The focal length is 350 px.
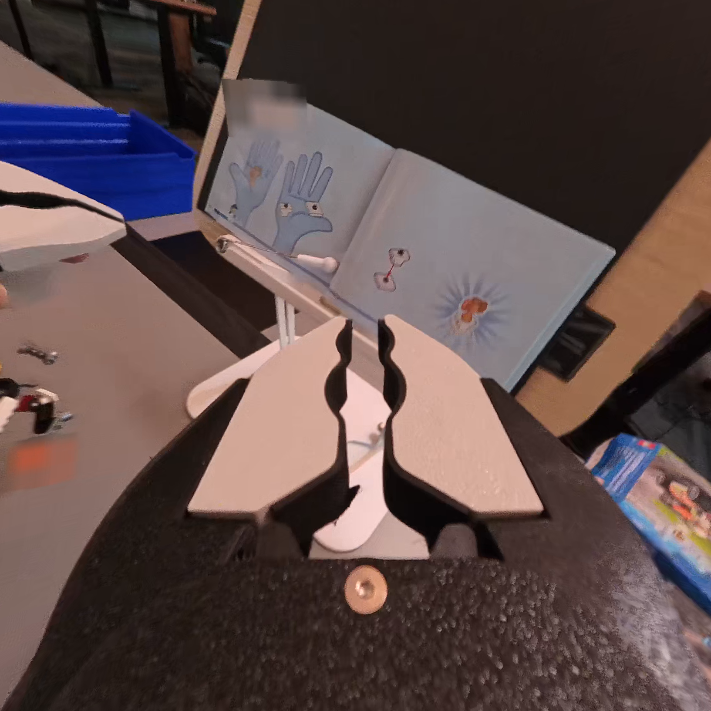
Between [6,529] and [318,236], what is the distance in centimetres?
30.2

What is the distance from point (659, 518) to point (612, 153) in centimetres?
33.9

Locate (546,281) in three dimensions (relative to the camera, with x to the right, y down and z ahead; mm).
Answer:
(101, -40, 181)

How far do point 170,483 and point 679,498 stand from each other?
1.546 ft

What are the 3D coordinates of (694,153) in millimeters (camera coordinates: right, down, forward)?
(152, -91, 149)

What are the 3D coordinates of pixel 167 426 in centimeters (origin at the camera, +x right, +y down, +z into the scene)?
(-17.7, 6.6, 33.9)

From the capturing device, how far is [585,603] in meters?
0.05

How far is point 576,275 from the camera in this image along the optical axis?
17.5 centimetres

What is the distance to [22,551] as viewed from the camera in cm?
25.4

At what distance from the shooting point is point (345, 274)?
22.9 cm

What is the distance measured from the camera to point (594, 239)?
170 mm

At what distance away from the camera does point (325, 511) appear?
74 millimetres

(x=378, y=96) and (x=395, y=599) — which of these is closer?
(x=395, y=599)

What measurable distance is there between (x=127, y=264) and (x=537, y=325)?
52.5 cm

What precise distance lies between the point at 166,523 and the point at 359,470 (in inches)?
11.64

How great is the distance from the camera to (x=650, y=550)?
0.31 metres

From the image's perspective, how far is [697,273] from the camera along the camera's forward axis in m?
0.16

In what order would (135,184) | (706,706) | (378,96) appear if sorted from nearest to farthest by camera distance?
(706,706), (378,96), (135,184)

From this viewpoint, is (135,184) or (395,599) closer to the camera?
(395,599)

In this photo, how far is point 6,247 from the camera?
15.4 centimetres

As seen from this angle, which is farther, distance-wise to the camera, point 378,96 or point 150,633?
point 378,96

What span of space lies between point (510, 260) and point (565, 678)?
18.0 centimetres

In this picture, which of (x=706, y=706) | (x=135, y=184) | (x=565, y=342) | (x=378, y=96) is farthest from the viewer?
(x=135, y=184)
